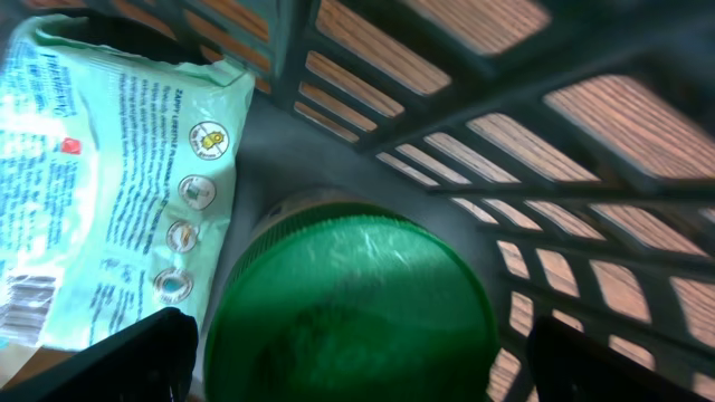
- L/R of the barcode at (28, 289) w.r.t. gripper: Left.
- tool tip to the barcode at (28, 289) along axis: 3 cm.
